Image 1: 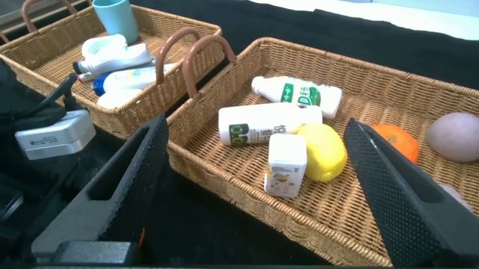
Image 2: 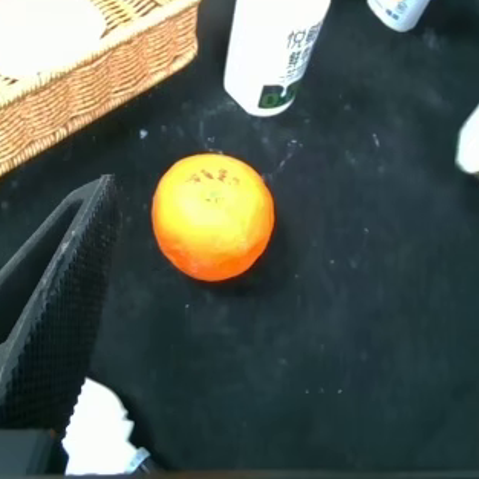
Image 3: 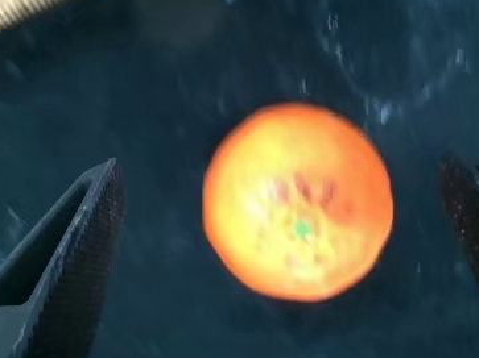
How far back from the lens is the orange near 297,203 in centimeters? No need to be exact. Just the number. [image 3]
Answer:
13
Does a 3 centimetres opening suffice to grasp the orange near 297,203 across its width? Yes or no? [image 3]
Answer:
No
